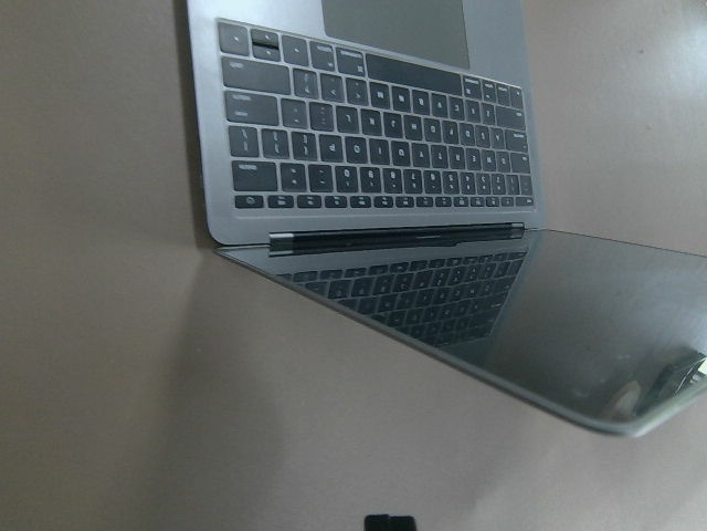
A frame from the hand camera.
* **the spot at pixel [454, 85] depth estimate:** 38 cm
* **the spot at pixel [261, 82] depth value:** 28 cm
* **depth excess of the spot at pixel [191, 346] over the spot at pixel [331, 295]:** 7 cm
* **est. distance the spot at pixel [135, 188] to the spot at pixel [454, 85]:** 25 cm
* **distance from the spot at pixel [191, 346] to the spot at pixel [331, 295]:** 10 cm
